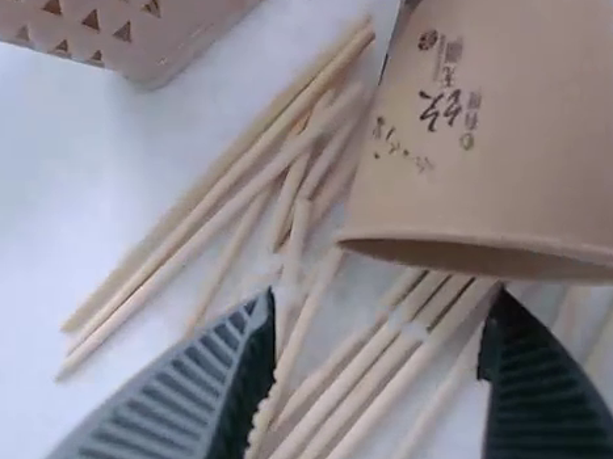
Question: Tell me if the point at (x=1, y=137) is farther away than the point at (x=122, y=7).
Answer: yes

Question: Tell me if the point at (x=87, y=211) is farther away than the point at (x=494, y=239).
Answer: yes

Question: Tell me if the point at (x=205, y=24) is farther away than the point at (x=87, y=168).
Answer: no

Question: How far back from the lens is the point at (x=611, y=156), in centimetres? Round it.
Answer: 12 cm

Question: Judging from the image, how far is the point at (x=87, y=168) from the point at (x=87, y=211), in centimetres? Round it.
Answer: 2 cm

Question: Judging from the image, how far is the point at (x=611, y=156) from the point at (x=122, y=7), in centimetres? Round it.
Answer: 16 cm

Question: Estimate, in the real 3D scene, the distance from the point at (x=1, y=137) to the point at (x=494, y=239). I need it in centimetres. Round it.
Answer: 28 cm

